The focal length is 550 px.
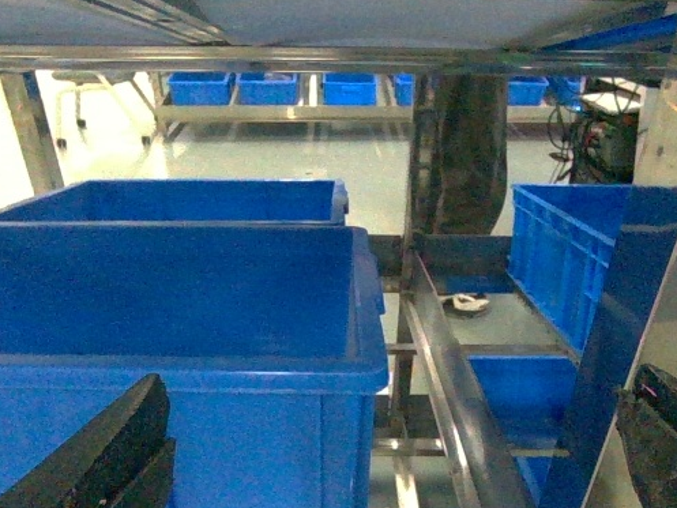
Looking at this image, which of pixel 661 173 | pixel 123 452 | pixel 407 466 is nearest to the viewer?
pixel 123 452

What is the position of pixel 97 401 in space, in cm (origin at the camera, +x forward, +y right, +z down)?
(33.0, -14.5, 8.9)

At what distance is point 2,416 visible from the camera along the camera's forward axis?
337 millimetres

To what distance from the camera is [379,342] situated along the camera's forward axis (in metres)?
0.348

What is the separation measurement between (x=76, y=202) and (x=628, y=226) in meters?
0.919

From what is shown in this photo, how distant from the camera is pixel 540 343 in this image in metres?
0.847

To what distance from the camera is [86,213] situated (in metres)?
0.962

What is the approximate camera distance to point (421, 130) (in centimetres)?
90.5

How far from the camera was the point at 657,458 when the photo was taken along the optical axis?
0.285 feet

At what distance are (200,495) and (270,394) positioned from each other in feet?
0.316

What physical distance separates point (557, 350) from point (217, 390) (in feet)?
1.902

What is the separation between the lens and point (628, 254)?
0.207 metres

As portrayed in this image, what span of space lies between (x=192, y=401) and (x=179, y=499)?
0.082 meters

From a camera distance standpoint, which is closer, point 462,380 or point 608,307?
point 608,307

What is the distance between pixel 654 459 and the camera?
0.088 meters

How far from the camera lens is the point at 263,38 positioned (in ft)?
1.303

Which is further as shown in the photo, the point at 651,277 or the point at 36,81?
the point at 36,81

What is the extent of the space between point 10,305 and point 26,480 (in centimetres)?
68.3

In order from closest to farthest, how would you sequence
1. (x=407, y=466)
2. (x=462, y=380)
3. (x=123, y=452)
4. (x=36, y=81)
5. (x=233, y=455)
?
(x=123, y=452), (x=233, y=455), (x=462, y=380), (x=36, y=81), (x=407, y=466)

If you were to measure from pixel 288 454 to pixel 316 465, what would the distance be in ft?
0.064

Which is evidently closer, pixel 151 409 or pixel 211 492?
pixel 151 409

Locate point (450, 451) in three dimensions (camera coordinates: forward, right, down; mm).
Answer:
(602, 124, 220)

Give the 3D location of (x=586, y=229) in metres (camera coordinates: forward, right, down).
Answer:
(0.668, 0.304, -0.030)
